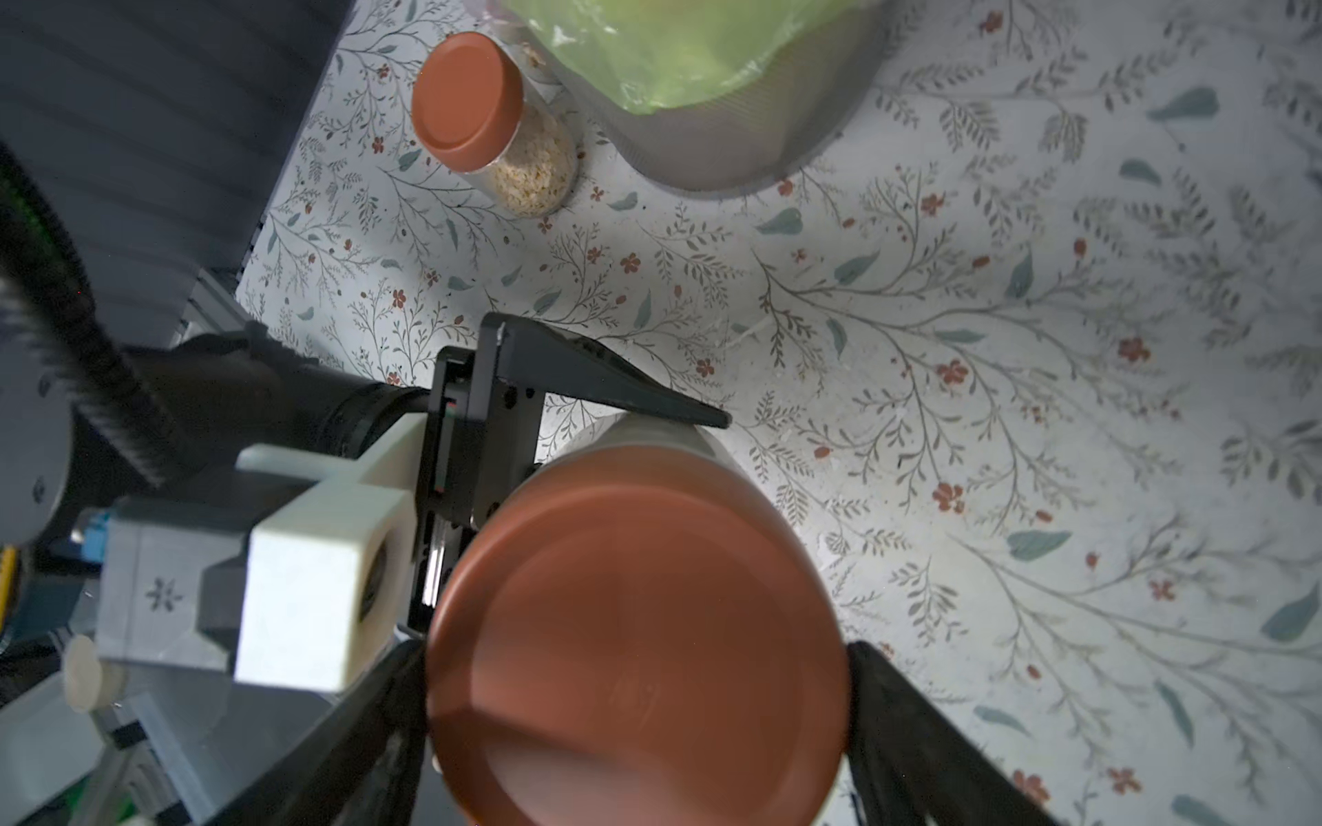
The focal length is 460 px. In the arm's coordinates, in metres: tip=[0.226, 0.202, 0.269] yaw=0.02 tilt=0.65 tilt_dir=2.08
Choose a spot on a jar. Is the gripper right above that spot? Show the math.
Jar: at (489, 127)
Going straight down, the gripper lands at: (643, 669)
Gap right in the image ≈ -0.163 m
Gap up in the image ≈ 0.244 m
Image right, in the arm's axes = (cos(yaw), sin(yaw)) = (cos(0.02), sin(0.02)) = (1.000, 0.020)
Image up, in the arm's axes = (-sin(yaw), cos(yaw)) = (-0.020, 1.000)
Move = gap right × image right + gap up × image up = -0.163 × (1.000, 0.020) + 0.244 × (-0.020, 1.000) = (-0.168, 0.241) m
New position = tip + move = (0.226, 0.202) + (-0.168, 0.241) = (0.058, 0.443) m
Distance to move = √((-0.168)² + 0.241²) = 0.294 m
Lined up (within 0.02 m)? 0.294 ≥ 0.02, so no
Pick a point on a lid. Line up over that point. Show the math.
Lid: at (470, 81)
Going straight down, the gripper lands at: (643, 669)
Gap right in the image ≈ -0.177 m
Gap up in the image ≈ 0.277 m
Image right, in the arm's axes = (cos(yaw), sin(yaw)) = (cos(0.02), sin(0.02)) = (1.000, 0.020)
Image up, in the arm's axes = (-sin(yaw), cos(yaw)) = (-0.020, 1.000)
Move = gap right × image right + gap up × image up = -0.177 × (1.000, 0.020) + 0.277 × (-0.020, 1.000) = (-0.183, 0.273) m
New position = tip + move = (0.226, 0.202) + (-0.183, 0.273) = (0.043, 0.475) m
Distance to move = √((-0.183)² + 0.273²) = 0.329 m
Lined up already (within 0.02 m)? 0.329 ≥ 0.02, so no
